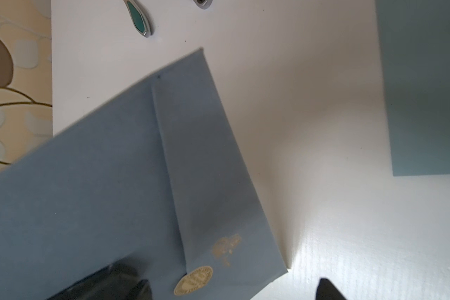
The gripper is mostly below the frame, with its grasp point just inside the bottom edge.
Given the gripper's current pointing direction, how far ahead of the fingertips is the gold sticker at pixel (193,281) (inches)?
around 1.6 in
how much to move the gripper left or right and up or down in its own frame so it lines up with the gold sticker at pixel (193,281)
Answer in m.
0.024 m left, then 0.044 m down
